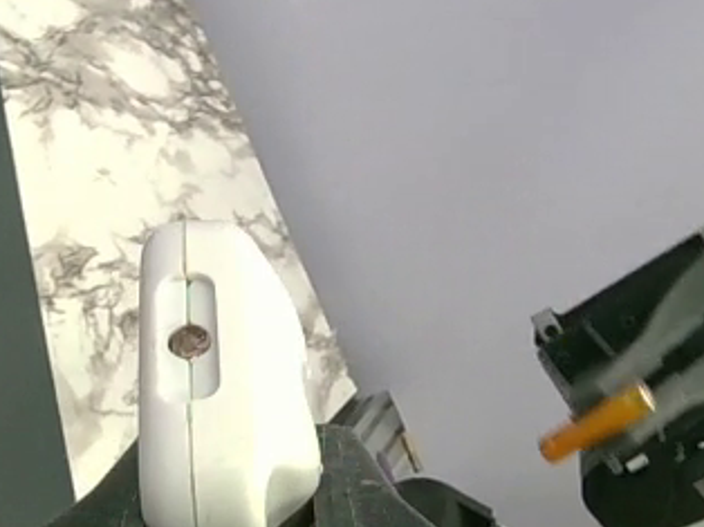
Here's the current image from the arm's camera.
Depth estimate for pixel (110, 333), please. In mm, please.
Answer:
The depth is 546 millimetres.
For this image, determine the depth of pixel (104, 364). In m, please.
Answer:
Looks like 0.528 metres.
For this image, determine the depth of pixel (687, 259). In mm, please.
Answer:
Roughly 374 millimetres from the viewpoint.
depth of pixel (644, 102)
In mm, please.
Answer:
About 753 millimetres.
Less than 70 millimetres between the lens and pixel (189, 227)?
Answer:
Nope.
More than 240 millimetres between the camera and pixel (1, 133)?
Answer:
Yep.
